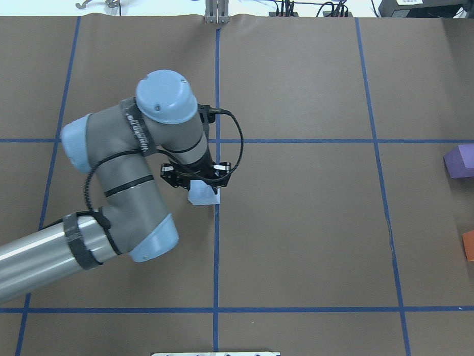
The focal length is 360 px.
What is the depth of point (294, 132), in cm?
90.7
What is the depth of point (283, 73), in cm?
97.6
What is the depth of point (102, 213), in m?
0.50
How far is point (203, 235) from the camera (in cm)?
81.6
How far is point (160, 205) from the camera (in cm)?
51.6
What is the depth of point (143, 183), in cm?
50.4
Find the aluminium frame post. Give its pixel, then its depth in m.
(216, 12), 0.991 m
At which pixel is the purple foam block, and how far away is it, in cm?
(464, 160), 82.2 cm
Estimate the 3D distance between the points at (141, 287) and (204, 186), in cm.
25.5
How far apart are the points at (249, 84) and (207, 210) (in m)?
0.37
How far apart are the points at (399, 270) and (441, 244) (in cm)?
12.3
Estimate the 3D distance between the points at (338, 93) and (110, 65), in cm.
62.4
